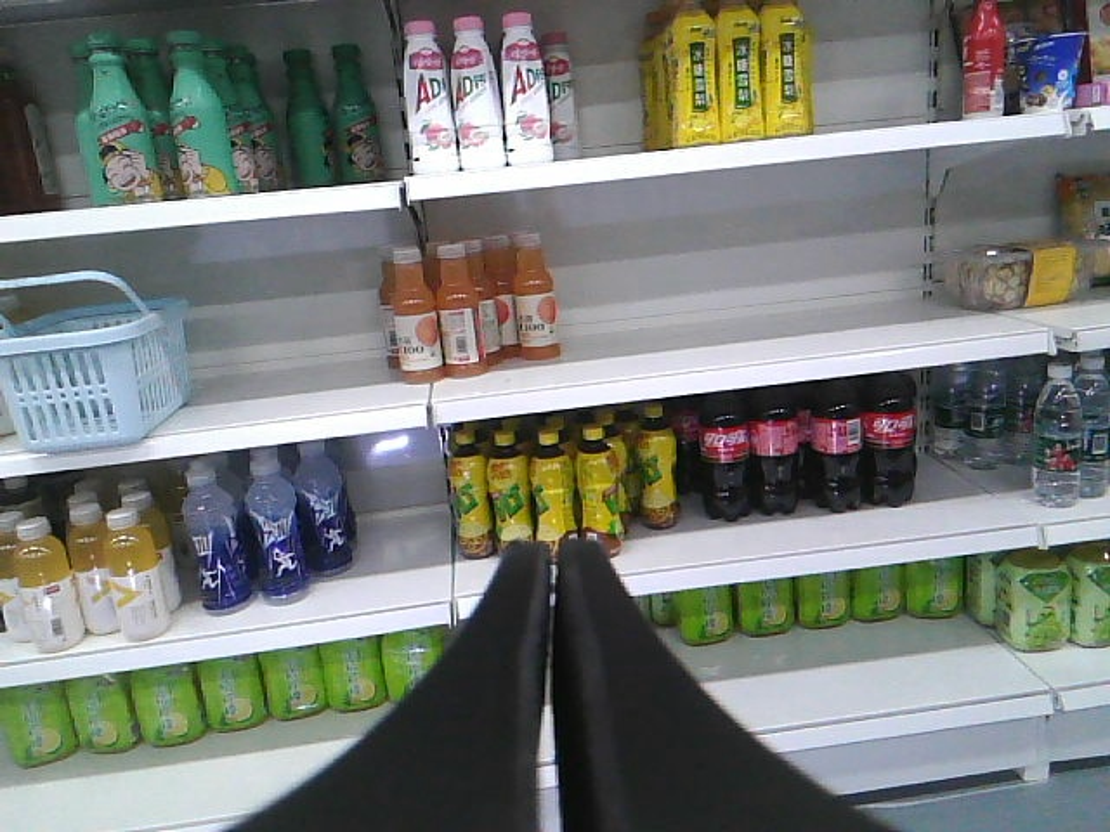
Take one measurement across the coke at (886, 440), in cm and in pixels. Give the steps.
Real span ~ 7.9 cm
Edge pixels: (864, 440), (914, 440)
Apparent span = 914 - 864 = 50 px
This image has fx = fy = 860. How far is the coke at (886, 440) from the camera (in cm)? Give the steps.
Depth = focal length * real span / apparent span = 860 * 7.9 / 50 = 135.9 cm
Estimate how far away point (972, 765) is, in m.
1.339
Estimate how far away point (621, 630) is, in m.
0.091
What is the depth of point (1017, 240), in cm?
152.6
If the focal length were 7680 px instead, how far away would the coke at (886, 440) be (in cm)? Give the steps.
Depth = focal length * real span / apparent span = 7680 * 7.9 / 50 = 1213.4 cm
